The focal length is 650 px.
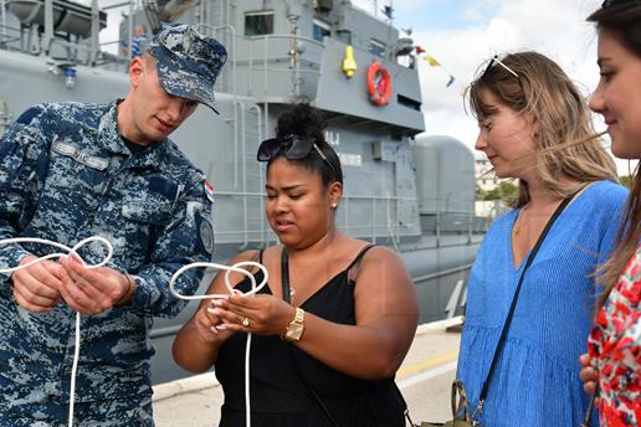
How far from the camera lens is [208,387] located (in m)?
5.49

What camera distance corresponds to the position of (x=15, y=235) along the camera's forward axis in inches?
75.8

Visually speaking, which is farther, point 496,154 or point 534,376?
point 496,154

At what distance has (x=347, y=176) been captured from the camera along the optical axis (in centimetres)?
1172

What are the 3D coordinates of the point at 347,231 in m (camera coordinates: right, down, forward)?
(0.41, 0.27, 9.75)

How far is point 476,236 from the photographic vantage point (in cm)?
1544

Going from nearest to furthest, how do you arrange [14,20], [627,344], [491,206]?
[627,344] → [14,20] → [491,206]

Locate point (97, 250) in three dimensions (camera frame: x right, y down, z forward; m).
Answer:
(-0.65, 0.11, 1.96)

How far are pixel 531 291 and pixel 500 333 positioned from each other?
0.13 metres

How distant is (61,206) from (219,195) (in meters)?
5.49

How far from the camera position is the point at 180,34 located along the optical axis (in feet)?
6.65

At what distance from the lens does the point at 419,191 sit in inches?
646

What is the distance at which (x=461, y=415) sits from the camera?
1539 mm

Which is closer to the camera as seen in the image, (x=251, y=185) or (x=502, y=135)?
(x=502, y=135)

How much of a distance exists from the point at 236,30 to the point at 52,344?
10.0m

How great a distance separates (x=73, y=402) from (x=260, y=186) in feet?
23.8

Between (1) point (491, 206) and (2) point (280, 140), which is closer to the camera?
(2) point (280, 140)

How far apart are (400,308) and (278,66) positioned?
9.35 meters

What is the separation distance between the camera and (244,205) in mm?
8119

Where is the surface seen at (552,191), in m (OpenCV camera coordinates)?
(0.57, -0.05, 1.56)

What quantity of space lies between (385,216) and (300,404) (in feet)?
30.6

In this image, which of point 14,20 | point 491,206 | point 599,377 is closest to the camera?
point 599,377

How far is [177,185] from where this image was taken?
211cm
